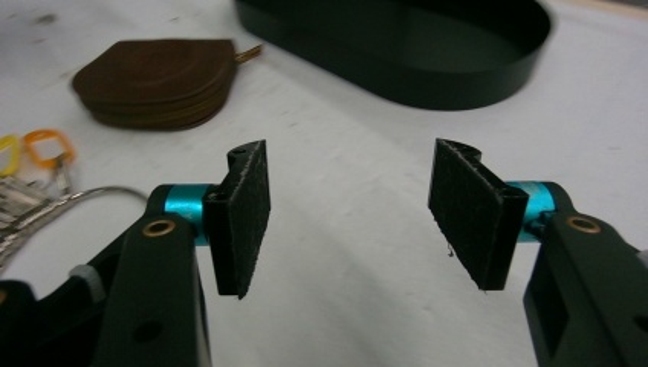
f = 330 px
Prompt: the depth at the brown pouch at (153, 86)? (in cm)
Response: 21.8

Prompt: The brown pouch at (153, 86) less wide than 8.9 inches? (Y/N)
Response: Y

